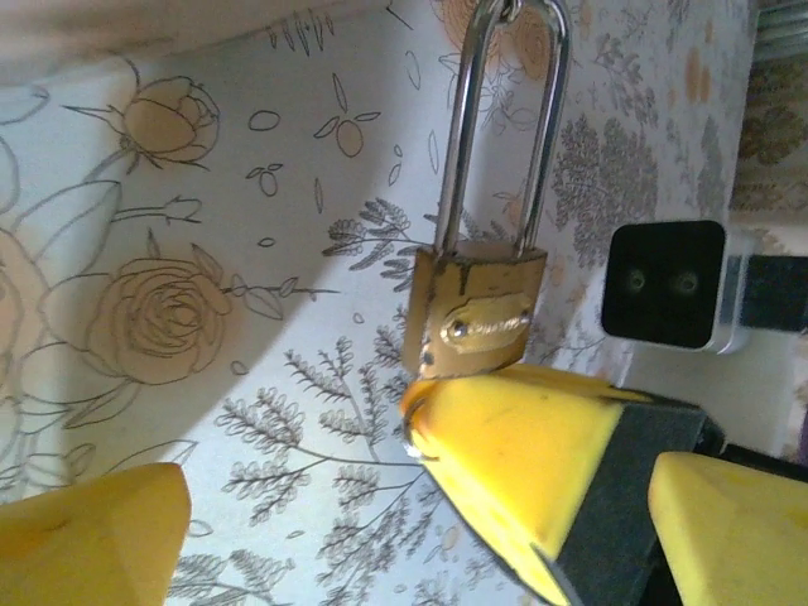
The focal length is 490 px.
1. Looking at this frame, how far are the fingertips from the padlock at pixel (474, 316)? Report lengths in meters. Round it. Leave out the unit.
0.04
